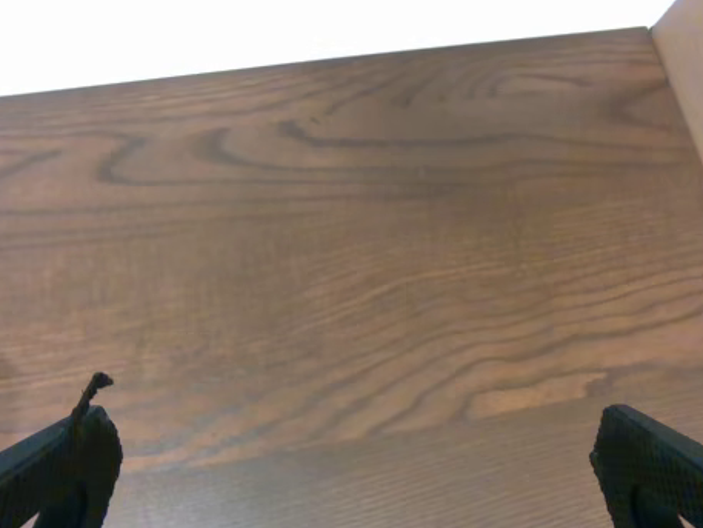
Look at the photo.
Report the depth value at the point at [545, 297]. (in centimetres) Relative to the camera, the point at [545, 297] sits at a depth of 42.6 cm.
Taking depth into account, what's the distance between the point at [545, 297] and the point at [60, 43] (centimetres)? Taking depth into account, the point at [545, 297] and the point at [60, 43] are 45.5 cm apart.
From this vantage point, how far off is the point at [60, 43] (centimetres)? The point at [60, 43] lies at roughly 40.6 cm from the camera.
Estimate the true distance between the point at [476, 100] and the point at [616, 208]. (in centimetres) The vector from the point at [476, 100] to the point at [616, 208] has a length of 16.4 cm.
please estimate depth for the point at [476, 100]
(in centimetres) Looking through the camera, the point at [476, 100] is about 48.0 cm away.
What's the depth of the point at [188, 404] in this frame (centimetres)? From where the picture was taken, the point at [188, 404] is about 39.2 cm away.
